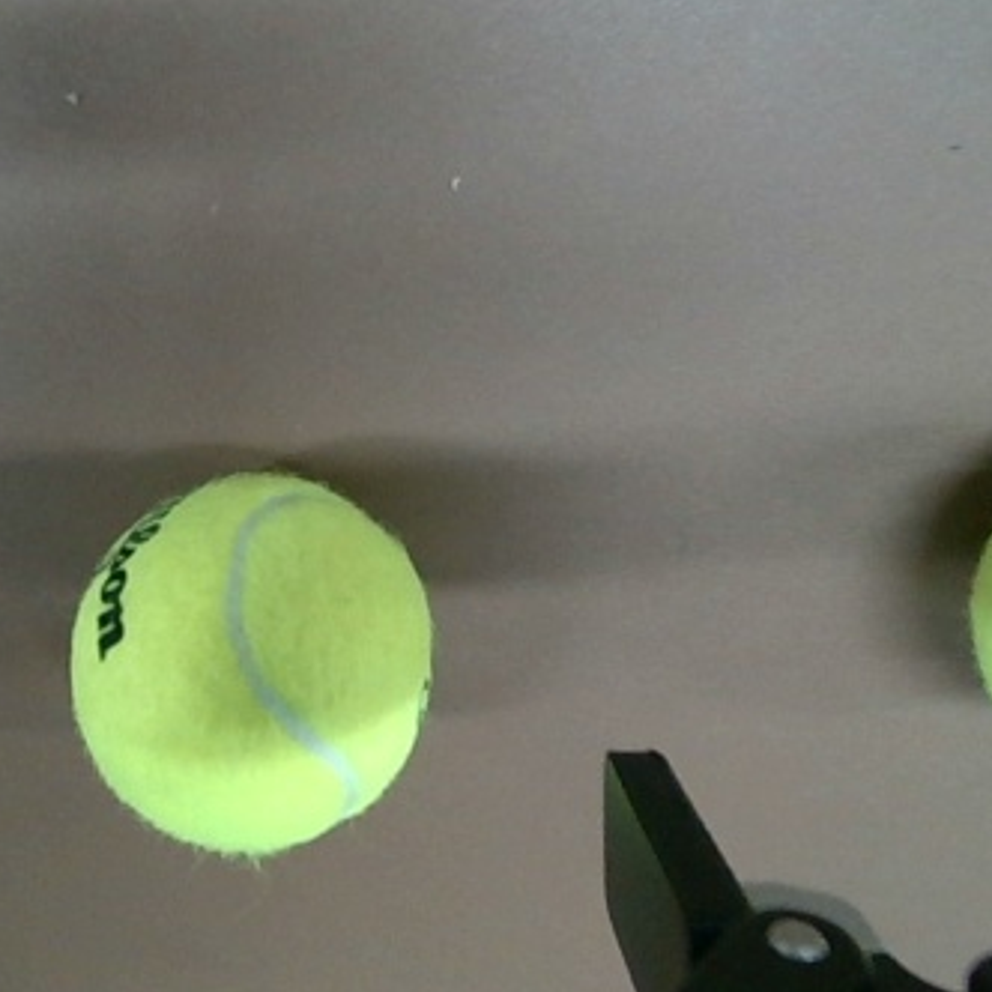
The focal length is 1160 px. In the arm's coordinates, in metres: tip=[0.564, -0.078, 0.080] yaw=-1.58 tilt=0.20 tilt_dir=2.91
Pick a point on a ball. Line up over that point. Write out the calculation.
Ball: at (252, 643)
Spot straight below the gripper: (279, 679)
Error right in the picture ~ -0.005 m
Error up in the picture ~ 0.005 m
Picture right, in the arm's axes = (cos(yaw), sin(yaw)) = (cos(-1.58), sin(-1.58)) = (-0.009, -1.000)
Picture up, in the arm's axes = (-sin(yaw), cos(yaw)) = (1.000, -0.009)
Move = error right * picture right + error up * picture up = -0.005 * (-0.009, -1.000) + 0.005 * (1.000, -0.009) = (0.005, 0.005) m
Goal = tip + move = (0.564, -0.078) + (0.005, 0.005) = (0.569, -0.073) m
Distance to move = sqrt(0.005**2 + 0.005**2) = 0.007 m
Lined up already (within 0.02 m)? 0.007 < 0.02, so yes
